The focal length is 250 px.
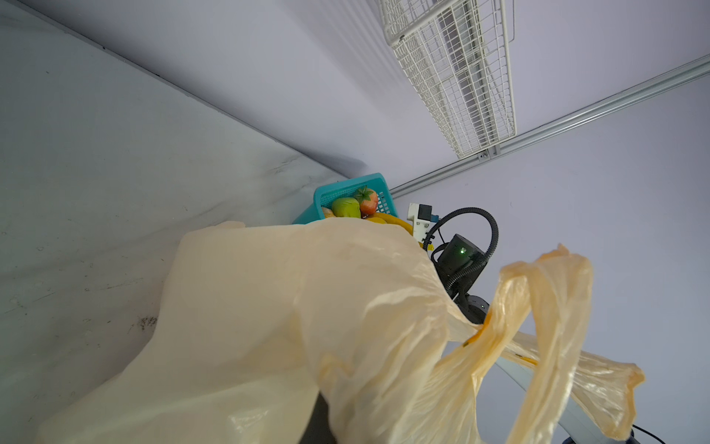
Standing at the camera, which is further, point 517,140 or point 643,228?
point 517,140

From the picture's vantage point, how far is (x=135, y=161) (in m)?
0.304

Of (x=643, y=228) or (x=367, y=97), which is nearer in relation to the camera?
(x=367, y=97)

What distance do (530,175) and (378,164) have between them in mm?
444

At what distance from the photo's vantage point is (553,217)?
2.249 ft

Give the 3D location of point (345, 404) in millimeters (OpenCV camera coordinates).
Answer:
(-1, 47, 67)

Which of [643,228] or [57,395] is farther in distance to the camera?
[643,228]

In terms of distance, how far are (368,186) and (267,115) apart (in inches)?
11.52

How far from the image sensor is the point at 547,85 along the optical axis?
1.796 feet

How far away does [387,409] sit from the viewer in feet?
0.219

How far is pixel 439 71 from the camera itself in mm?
446

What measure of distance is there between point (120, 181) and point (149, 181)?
29 mm

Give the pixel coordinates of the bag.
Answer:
(269, 308)

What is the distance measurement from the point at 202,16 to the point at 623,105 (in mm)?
931

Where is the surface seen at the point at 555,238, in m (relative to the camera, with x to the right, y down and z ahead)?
(0.563, 0.052, 0.678)

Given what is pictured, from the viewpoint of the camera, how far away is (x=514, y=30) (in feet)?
1.330

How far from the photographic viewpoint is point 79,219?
9.82 inches

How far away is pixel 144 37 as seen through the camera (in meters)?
0.323
